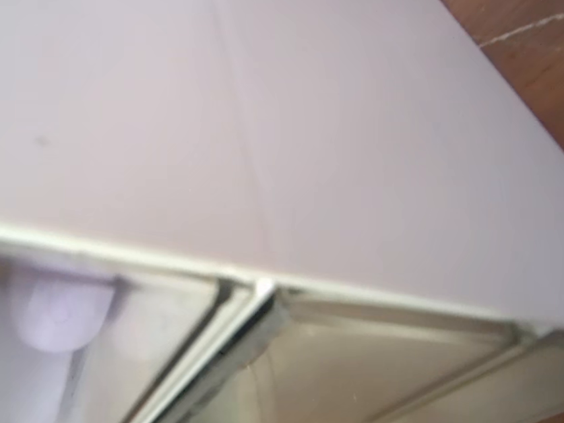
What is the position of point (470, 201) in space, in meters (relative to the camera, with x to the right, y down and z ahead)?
(0.031, -0.001, 0.087)

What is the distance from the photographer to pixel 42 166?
0.04m

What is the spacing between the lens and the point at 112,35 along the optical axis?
0.07 m

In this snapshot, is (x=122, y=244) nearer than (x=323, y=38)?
Yes

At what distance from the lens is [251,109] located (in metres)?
0.07

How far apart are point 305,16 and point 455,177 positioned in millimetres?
45

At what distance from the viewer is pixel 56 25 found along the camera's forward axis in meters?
0.06

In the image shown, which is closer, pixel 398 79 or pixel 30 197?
pixel 30 197

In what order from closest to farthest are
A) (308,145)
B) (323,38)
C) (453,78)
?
(308,145)
(323,38)
(453,78)

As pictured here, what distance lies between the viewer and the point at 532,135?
0.411ft

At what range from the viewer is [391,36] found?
4.87 inches

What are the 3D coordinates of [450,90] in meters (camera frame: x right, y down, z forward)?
(0.038, -0.027, 0.119)

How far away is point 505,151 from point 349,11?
4.8 cm

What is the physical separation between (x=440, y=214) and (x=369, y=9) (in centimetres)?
7.1

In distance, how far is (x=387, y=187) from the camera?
2.96 inches

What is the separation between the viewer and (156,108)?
0.195ft

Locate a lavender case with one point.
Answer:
[58, 317]

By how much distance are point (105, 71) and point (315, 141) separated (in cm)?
3.3
